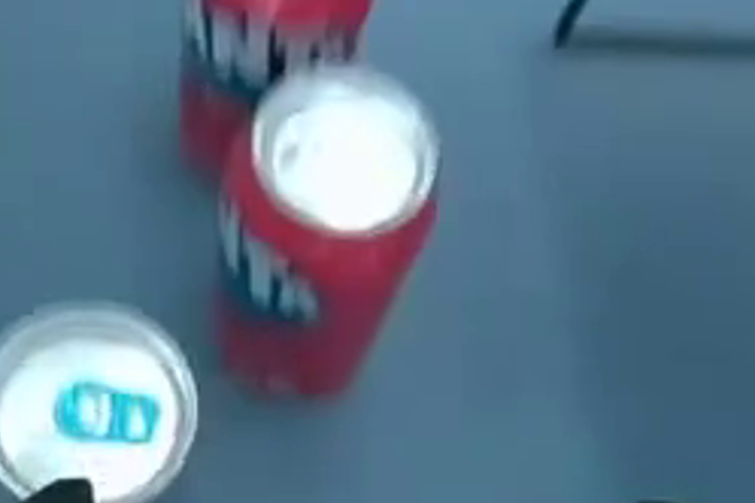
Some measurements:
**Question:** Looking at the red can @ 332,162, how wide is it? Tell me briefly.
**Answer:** The red can @ 332,162: about 61 mm.

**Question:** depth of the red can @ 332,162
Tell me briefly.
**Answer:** Approximately 285 mm.

